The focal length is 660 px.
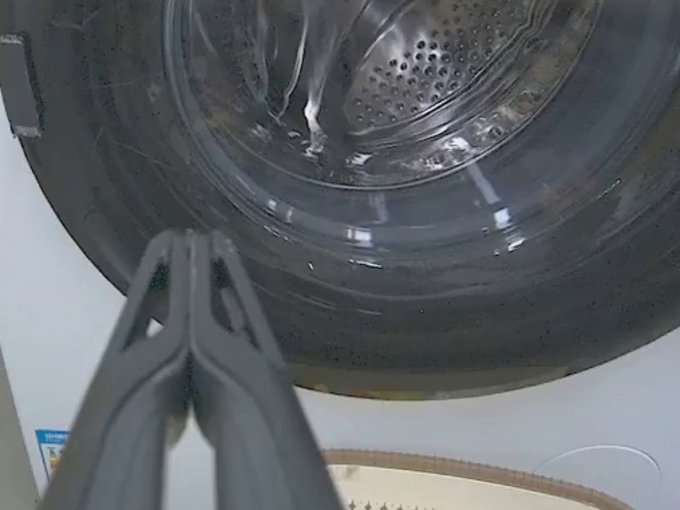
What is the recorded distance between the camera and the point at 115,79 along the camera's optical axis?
1.241ft

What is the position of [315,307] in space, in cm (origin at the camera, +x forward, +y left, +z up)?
(46.0, 1.8, -3.6)

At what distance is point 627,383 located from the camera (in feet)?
1.836

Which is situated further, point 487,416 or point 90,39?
point 487,416

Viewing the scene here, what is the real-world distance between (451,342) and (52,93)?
308mm

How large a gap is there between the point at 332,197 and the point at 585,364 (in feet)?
0.660

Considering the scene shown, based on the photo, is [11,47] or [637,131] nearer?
[11,47]

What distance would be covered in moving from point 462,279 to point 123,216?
0.229 m

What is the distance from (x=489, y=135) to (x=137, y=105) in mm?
243

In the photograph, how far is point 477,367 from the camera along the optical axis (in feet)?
1.564

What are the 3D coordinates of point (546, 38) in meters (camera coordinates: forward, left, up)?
(0.447, -0.132, 0.141)

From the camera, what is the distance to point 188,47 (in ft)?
1.336

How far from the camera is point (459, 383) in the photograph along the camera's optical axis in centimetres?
48.2

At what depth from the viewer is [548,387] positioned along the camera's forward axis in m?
0.557

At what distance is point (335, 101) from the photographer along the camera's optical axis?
18.34 inches

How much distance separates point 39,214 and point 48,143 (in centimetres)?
7.4

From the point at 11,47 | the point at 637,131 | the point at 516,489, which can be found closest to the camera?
the point at 11,47

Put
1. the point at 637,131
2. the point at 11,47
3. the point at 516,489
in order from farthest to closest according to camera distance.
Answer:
the point at 516,489
the point at 637,131
the point at 11,47

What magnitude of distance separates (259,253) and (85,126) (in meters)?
0.144

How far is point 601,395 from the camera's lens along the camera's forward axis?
566 millimetres

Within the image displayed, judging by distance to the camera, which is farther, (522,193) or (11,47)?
(522,193)

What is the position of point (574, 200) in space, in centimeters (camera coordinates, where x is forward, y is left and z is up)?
(45.7, -14.8, 3.6)

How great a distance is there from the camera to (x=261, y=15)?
1.387 ft
